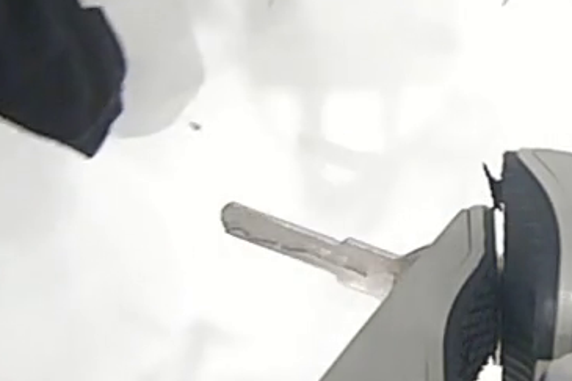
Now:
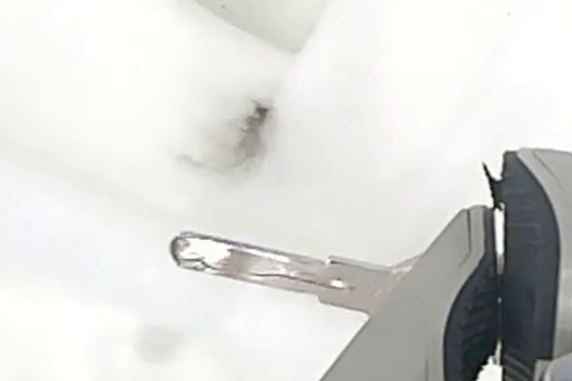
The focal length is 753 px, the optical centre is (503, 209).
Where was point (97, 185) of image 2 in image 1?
out of view
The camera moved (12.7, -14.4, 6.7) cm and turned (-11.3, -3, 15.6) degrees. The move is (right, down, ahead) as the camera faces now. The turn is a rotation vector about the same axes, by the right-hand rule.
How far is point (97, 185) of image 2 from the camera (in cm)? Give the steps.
In image 1: out of view, so can't triangulate
Depth ≈ 14.0 cm
